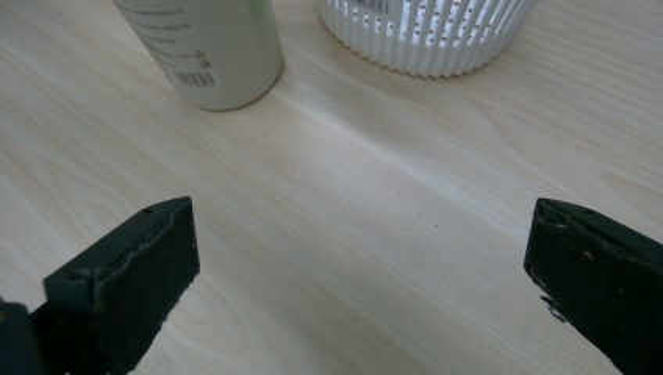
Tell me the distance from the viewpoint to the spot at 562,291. Roughly 7.6 cm
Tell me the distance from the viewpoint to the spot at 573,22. Roughly 24.3 cm
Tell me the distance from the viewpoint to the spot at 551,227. Roughly 7.8 cm
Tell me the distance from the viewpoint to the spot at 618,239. Roughly 6.5 cm
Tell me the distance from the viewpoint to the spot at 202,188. Roughly 20.4 cm
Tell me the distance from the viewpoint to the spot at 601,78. Roughly 22.2 cm
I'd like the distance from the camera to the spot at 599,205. Roughly 18.9 cm
